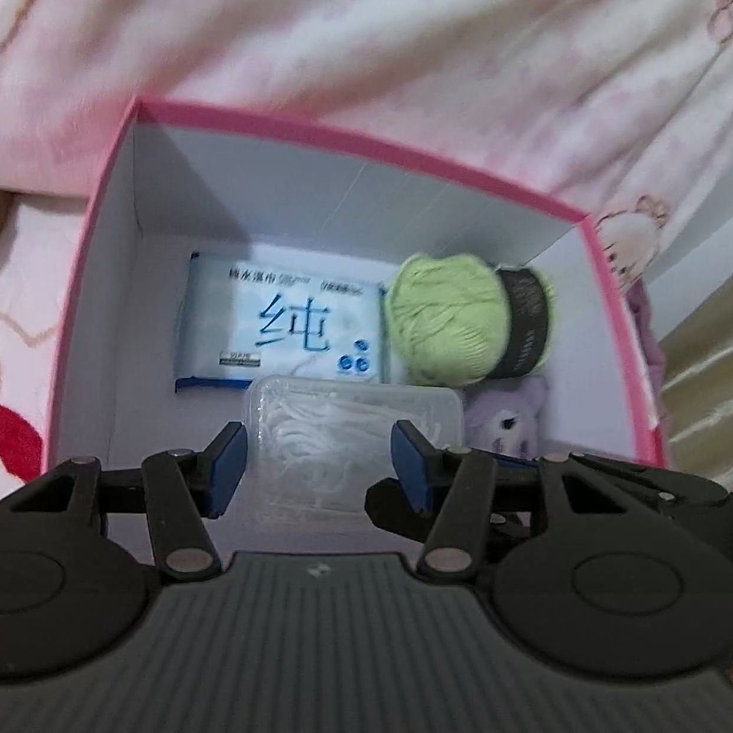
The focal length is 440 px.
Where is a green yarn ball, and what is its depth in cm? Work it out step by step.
Location: (444, 310)
Edges: (386, 320), (509, 320)
Size in pixels = 509 - 386 = 123 px
True size ~ 7.2 cm
Distance from the camera = focal length * true size / size in pixels = 440 * 7.2 / 123 = 25.8 cm
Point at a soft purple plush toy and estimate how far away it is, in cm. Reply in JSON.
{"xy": [500, 417], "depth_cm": 25.2}
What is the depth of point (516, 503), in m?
0.09
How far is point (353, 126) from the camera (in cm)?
22.3
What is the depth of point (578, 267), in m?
0.26
